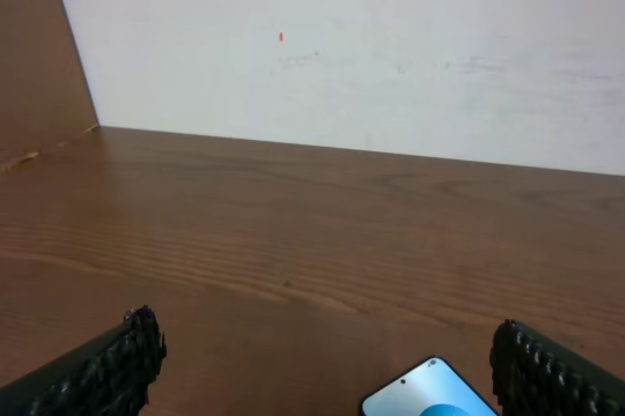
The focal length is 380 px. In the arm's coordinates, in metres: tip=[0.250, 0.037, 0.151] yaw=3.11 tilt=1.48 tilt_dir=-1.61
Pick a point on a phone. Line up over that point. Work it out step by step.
Phone: at (431, 392)
Spot straight below the gripper: below the image
Error right in the image ~ 0.075 m
Error up in the image ~ 0.085 m
Image right, in the arm's axes = (cos(yaw), sin(yaw)) = (cos(3.11), sin(3.11)) = (-1.000, 0.032)
Image up, in the arm's axes = (-sin(yaw), cos(yaw)) = (-0.032, -1.000)
Move = error right * image right + error up * image up = 0.075 * (-1.000, 0.032) + 0.085 * (-0.032, -1.000) = (-0.078, -0.083) m
Goal = tip + move = (0.250, 0.037) + (-0.078, -0.083) = (0.172, -0.046) m
Distance to move = sqrt((-0.078)**2 + (-0.083)**2) = 0.114 m
Already lined up (within 0.02 m)? 0.114 >= 0.02, so no
